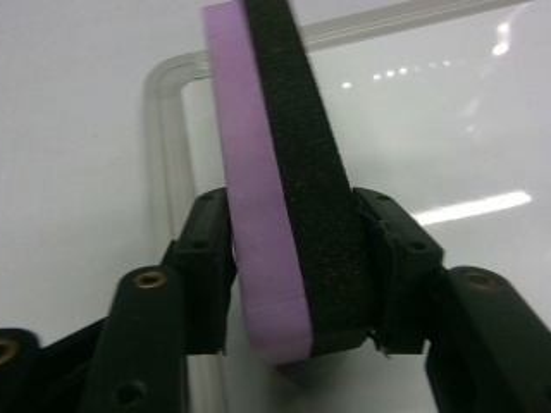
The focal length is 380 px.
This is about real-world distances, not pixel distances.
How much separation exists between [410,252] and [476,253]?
0.067m

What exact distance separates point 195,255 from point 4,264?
12.4cm

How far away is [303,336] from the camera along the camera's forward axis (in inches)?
3.11

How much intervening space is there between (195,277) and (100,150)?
0.125 metres

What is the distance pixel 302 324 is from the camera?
79mm

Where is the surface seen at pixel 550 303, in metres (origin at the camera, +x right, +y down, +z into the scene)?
(0.085, 0.030, 0.119)

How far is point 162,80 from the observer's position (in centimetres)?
17.4

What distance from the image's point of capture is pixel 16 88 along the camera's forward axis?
0.197m

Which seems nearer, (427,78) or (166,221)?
(166,221)

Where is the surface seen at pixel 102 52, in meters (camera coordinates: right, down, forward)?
(-0.097, -0.086, 0.204)

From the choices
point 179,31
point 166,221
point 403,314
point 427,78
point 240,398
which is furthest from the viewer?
point 179,31

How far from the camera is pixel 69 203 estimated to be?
16.0 cm

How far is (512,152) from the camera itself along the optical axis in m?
0.143

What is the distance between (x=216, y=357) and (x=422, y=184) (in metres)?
0.095

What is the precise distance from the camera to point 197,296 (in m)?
0.076

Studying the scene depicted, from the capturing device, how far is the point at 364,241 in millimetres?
88

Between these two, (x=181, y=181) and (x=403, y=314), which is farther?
(x=181, y=181)

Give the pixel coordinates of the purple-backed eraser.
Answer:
(284,184)
